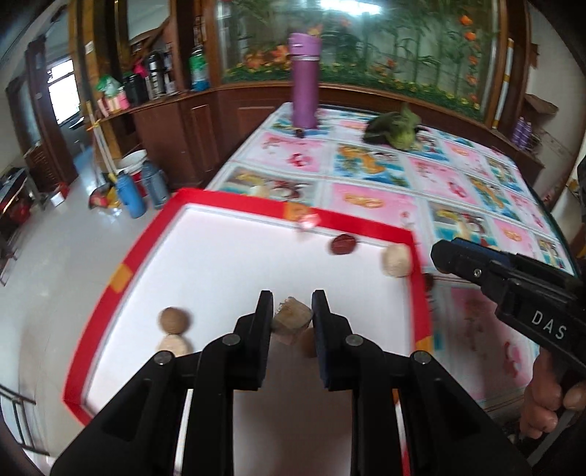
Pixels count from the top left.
d(the fruit-print cloth near (370, 200), the purple bottle near (305, 81)) (mm): 299
range the pale lumpy fruit near (396, 260) to the leafy green vegetable near (394, 126) (mm): 309
the fruit-print cloth near (370, 200) compared to the purple bottle near (305, 81), nearer: fruit-print cloth
the leafy green vegetable near (394, 126) distance from viewpoint (mm): 360
camera-nearest of the point at (419, 290) and the tray near (154, 253): point at (419, 290)
depth reading for the dark red date near (344, 244) (mm): 210
distance from camera to the pale lumpy fruit near (396, 260) (mm): 191
